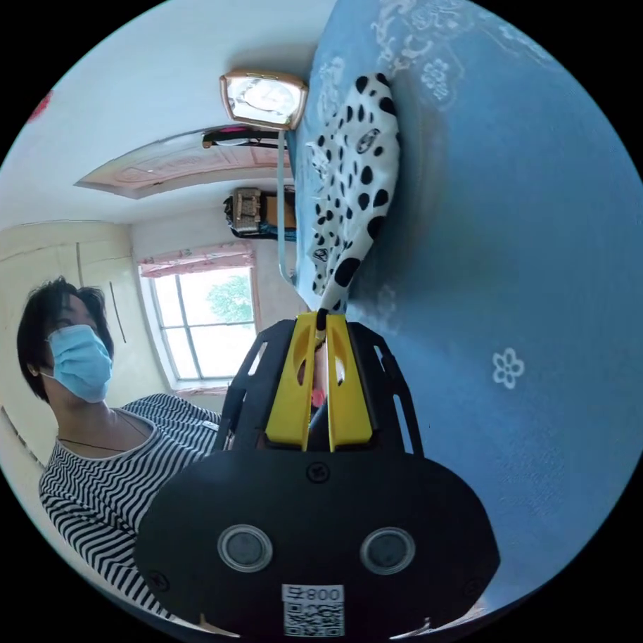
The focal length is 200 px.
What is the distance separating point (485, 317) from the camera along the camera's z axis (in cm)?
11.2

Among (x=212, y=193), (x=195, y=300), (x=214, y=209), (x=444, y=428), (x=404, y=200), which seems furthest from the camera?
(x=195, y=300)

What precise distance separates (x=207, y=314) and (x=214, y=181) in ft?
9.185

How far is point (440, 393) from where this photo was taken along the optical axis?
157 millimetres

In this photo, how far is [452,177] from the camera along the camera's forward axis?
0.382 feet

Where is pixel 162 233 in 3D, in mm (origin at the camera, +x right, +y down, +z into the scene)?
(-2951, -1644, 2734)

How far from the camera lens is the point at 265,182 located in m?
2.046

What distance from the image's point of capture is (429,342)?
0.176 metres

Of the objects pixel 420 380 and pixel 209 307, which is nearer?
pixel 420 380

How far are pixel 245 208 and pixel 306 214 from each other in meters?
1.982

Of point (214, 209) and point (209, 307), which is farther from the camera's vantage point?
point (209, 307)

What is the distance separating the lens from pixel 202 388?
4.167m

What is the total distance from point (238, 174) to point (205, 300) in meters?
2.688

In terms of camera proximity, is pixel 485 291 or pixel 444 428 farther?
pixel 444 428

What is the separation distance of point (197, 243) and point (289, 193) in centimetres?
193.7

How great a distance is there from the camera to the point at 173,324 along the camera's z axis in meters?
3.721

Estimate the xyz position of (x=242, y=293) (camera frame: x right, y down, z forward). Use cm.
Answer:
(-159.2, -56.2, 374.8)

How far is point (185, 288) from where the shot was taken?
3450 millimetres

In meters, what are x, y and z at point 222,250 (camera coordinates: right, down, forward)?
(-1.744, -1.262, 3.091)

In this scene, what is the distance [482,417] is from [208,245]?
392.6cm

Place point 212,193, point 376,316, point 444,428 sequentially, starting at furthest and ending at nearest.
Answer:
point 212,193 > point 376,316 > point 444,428

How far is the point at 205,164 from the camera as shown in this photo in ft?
4.644

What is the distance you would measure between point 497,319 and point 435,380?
8.7 centimetres
